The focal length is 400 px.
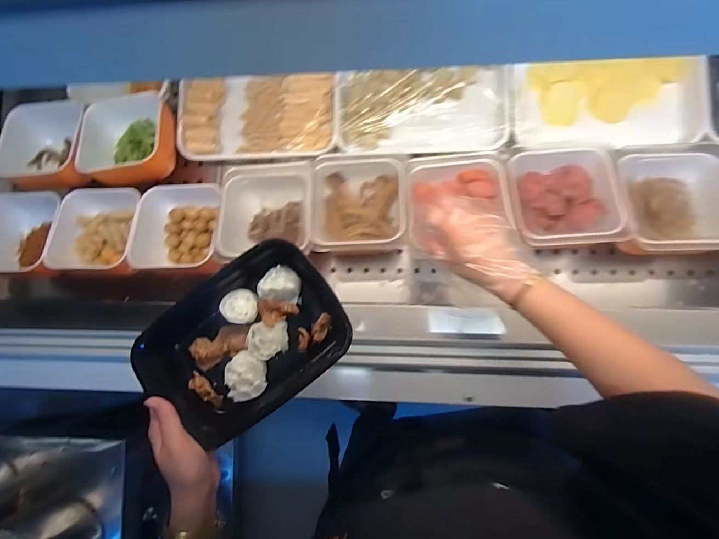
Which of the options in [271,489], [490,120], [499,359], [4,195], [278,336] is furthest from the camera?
[271,489]

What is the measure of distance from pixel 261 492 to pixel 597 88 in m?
1.623

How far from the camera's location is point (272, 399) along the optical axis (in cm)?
40.3

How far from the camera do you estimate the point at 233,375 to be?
15.90 inches

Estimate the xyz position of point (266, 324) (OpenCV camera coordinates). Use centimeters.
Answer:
(-9.4, 5.5, 40.1)

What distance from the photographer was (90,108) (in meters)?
0.728

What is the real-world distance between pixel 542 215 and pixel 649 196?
0.161 meters

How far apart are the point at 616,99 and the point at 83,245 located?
38.56 inches

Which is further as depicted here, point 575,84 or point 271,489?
point 271,489

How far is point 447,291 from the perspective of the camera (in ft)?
2.393

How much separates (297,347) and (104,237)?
557mm

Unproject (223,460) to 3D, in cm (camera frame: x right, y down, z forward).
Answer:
(-41.0, 57.6, 119.8)

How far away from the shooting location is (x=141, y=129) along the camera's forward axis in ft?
2.483

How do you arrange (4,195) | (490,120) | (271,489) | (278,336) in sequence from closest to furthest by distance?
(278,336), (490,120), (4,195), (271,489)

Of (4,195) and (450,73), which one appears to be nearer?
(450,73)

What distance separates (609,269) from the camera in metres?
0.667

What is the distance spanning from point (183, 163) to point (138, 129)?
0.097m

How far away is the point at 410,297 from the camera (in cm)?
72.0

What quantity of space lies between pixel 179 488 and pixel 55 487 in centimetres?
50.4

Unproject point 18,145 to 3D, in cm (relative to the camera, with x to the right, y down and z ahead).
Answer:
(-65.1, -23.8, 76.1)

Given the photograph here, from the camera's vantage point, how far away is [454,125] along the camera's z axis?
688mm

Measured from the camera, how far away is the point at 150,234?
0.715m

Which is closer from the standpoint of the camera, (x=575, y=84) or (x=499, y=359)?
(x=499, y=359)
